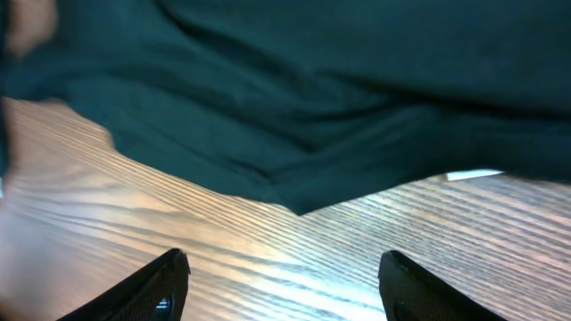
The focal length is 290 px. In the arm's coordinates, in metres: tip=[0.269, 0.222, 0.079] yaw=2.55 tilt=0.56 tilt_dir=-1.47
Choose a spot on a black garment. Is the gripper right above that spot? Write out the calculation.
Black garment: at (302, 102)
Spot straight below the gripper: (338, 215)
Gap right in the image ≈ -0.017 m
Gap up in the image ≈ 0.067 m
Image right, in the arm's axes = (cos(yaw), sin(yaw)) = (cos(2.55), sin(2.55)) = (-0.830, 0.558)
Image up, in the arm's axes = (-sin(yaw), cos(yaw)) = (-0.558, -0.830)
Move = gap right × image right + gap up × image up = -0.017 × (-0.830, 0.558) + 0.067 × (-0.558, -0.830) = (-0.023, -0.065) m
Target = tip + move = (0.269, 0.222) + (-0.023, -0.065) = (0.246, 0.157) m
Length of the move = √((-0.023)² + (-0.065)²) = 0.069 m
Lined up (within 0.02 m)? 0.069 ≥ 0.02, so no
